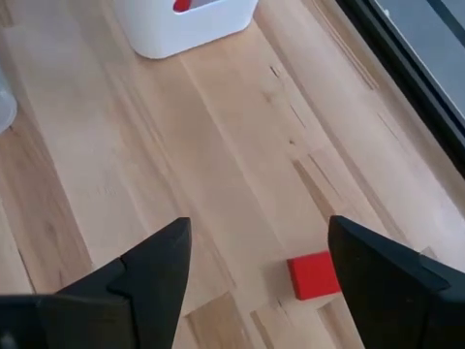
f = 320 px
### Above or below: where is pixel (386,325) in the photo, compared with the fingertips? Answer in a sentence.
In the photo, pixel (386,325) is below the fingertips.

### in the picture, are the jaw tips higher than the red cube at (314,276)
Yes.

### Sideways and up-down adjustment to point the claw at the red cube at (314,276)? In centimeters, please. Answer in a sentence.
Getting the TCP in line with the red cube at (314,276) takes 5.0 cm to the right and 9.8 cm down.

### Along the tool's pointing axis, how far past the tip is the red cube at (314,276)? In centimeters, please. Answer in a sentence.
The forward distance from the fingertips along the approach axis to the red cube at (314,276) is 9.8 cm.

